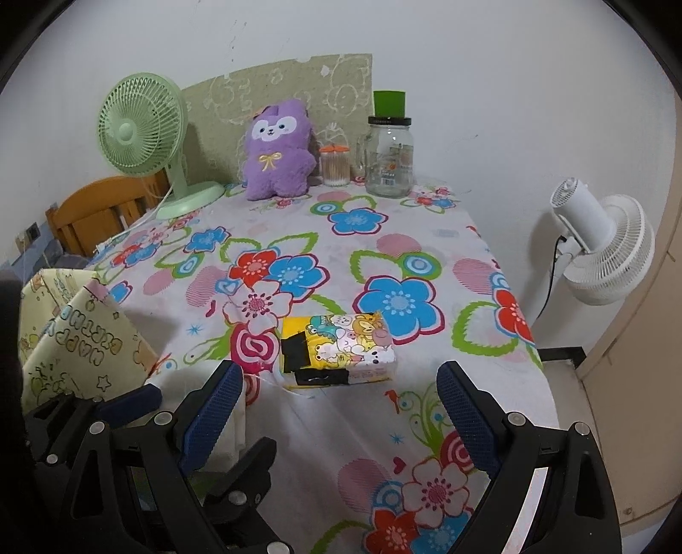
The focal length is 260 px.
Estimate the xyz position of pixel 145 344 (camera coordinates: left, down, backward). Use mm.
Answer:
(159, 43, -172)

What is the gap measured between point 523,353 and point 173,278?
14.86 inches

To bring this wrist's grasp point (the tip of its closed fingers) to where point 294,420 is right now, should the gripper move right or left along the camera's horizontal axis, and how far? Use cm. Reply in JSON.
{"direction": "left", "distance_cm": 2.9}

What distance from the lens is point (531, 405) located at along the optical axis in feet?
0.45

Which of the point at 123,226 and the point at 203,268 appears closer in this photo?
the point at 203,268

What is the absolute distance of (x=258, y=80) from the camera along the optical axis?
1.341 ft

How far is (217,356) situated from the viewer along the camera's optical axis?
0.19m

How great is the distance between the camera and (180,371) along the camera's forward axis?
175 mm

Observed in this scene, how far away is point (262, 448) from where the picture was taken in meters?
0.10

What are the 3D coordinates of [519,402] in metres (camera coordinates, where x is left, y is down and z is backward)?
(-0.129, 0.079, -0.142)

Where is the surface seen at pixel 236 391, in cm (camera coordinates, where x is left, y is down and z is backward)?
(4.5, 4.4, -10.3)

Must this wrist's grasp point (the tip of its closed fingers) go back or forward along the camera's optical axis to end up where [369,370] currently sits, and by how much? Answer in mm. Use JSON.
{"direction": "forward", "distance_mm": 28}

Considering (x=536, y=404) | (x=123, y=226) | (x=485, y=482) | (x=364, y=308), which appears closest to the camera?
(x=485, y=482)

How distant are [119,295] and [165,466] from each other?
1.081 ft

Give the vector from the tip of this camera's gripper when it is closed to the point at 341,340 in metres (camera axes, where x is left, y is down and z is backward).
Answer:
(0.000, -0.005, -0.040)

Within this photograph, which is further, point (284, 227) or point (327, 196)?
point (327, 196)

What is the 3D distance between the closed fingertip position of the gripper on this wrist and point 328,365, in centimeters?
2.8

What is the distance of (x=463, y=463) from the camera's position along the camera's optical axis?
11.9 centimetres

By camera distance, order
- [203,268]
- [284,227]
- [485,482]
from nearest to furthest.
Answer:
1. [485,482]
2. [203,268]
3. [284,227]

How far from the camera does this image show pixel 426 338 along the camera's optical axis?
196mm

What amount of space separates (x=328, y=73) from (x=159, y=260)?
470mm

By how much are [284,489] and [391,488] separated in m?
0.06

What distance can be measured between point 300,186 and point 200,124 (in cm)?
35.0

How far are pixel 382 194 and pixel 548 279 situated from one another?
445 millimetres

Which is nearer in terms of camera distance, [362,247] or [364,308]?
[364,308]

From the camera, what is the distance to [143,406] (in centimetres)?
12.2

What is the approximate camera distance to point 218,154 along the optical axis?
1.736 ft
